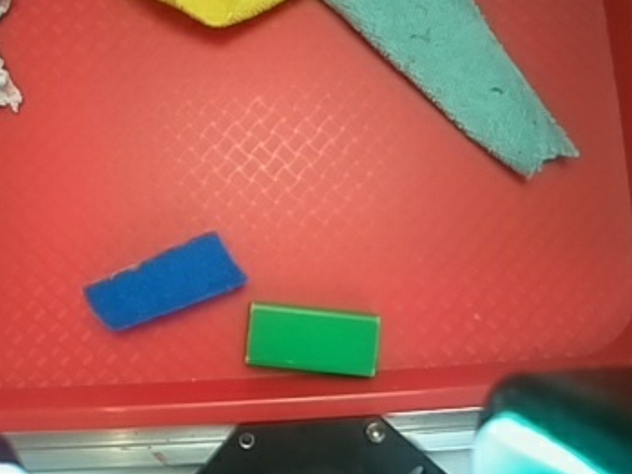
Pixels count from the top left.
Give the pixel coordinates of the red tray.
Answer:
x=258, y=154
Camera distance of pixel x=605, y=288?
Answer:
It's roughly 35.6 cm from the lens.
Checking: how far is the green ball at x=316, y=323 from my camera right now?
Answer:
This photo doesn't show any green ball.
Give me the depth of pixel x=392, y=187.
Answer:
It's 34.9 cm away.
